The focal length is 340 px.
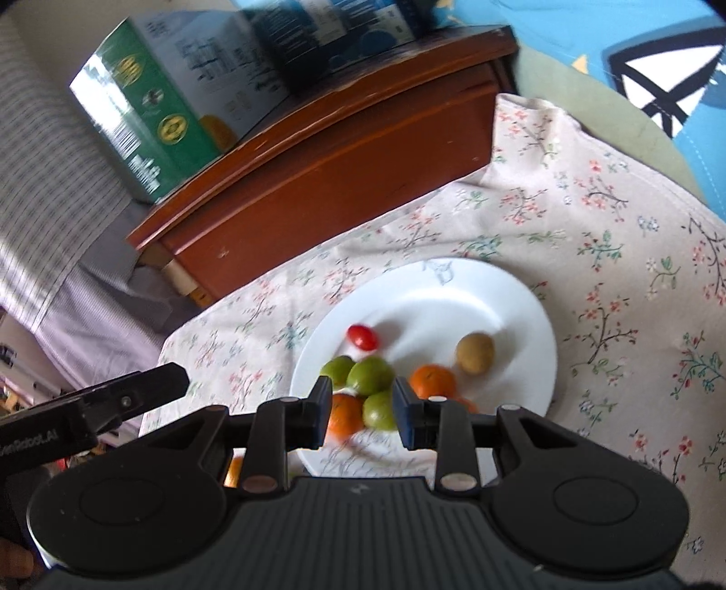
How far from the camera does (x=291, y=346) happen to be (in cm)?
32.8

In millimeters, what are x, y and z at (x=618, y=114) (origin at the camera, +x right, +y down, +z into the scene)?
(173, -127, 147)

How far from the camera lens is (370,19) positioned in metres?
0.355

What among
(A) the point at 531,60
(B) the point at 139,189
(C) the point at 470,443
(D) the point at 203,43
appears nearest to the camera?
(C) the point at 470,443

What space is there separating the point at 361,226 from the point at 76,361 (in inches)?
24.62

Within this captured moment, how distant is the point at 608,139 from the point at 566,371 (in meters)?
0.172

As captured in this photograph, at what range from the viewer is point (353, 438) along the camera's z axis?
226 mm

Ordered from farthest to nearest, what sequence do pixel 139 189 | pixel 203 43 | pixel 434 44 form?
pixel 139 189 → pixel 203 43 → pixel 434 44

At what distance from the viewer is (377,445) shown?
0.706ft

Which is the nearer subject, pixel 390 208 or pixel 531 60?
pixel 531 60

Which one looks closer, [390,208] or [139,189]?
[390,208]

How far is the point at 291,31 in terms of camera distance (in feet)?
1.300

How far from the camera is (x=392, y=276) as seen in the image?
0.992ft

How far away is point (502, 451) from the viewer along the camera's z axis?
0.073m

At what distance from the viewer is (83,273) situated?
451 mm

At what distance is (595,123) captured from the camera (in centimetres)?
18.1

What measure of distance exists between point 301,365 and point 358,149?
0.217 metres

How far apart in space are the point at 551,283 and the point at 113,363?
722 mm

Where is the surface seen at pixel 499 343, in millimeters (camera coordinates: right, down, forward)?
(97, 26, 219)

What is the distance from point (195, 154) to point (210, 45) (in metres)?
0.170

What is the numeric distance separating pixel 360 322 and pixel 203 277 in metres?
0.247

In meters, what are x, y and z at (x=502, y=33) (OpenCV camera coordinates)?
(0.137, -0.257, 0.220)

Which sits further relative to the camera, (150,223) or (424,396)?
(150,223)
